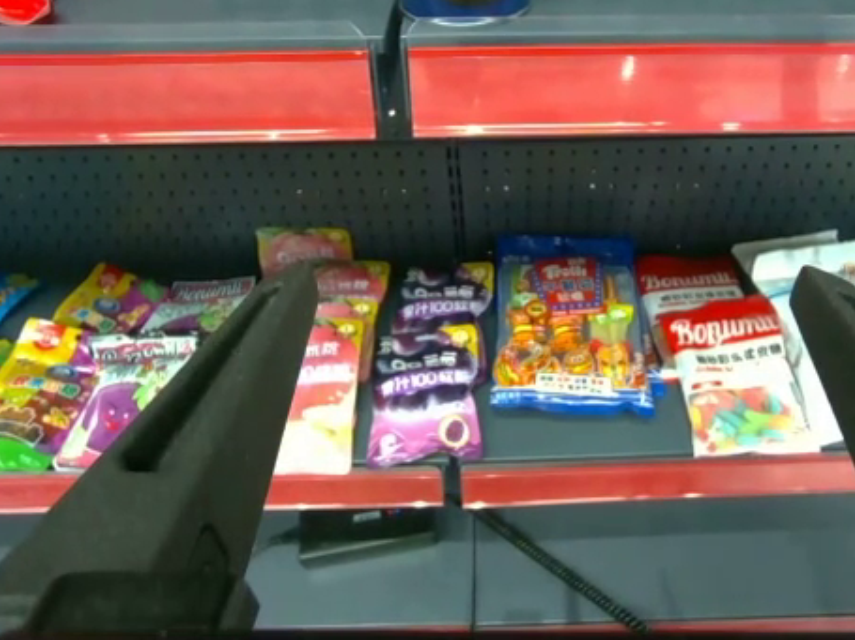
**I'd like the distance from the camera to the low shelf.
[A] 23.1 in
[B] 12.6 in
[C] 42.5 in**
[A] 23.1 in

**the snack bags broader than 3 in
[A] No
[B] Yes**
[B] Yes

